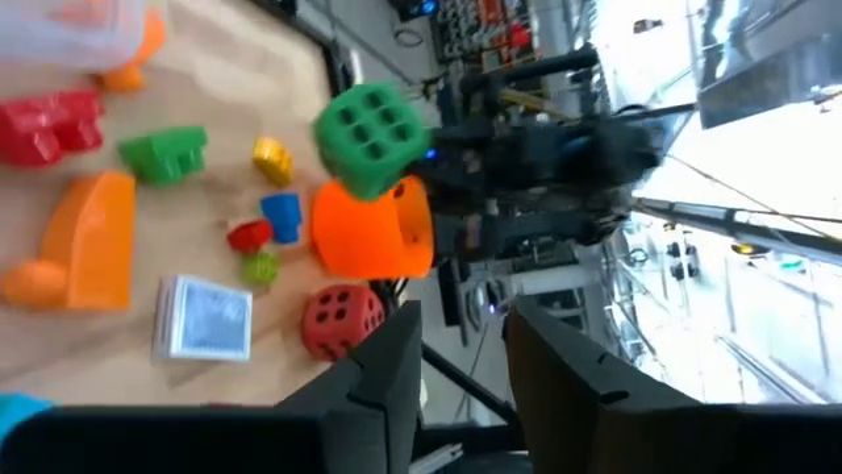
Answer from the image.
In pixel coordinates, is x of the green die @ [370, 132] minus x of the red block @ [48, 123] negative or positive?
Positive.
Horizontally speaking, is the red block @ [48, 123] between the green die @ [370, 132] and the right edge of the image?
No.
